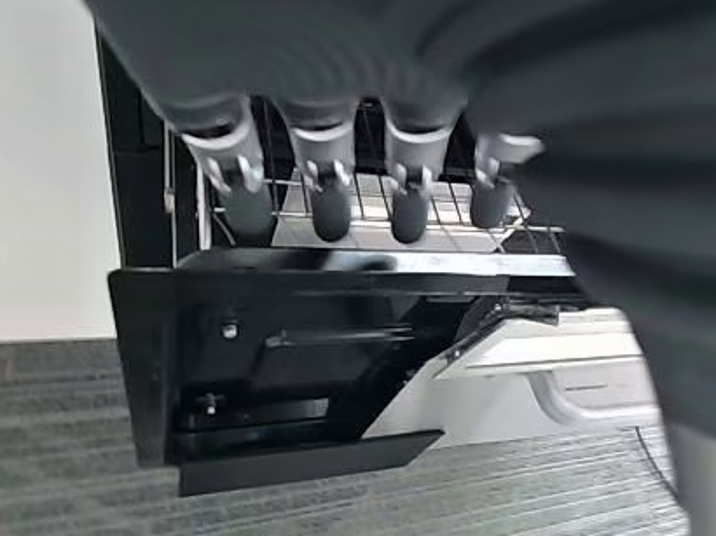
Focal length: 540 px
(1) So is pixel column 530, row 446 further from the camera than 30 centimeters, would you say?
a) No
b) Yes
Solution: b
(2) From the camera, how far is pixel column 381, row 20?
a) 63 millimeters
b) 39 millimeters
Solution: a
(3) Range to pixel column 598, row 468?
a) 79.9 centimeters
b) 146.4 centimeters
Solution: a
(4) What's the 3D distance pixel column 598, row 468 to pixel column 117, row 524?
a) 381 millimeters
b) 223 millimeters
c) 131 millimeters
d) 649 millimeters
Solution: d
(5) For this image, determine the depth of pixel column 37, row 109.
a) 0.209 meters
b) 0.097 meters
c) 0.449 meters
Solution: c
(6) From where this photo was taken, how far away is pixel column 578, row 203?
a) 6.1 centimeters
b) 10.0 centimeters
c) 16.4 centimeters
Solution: a
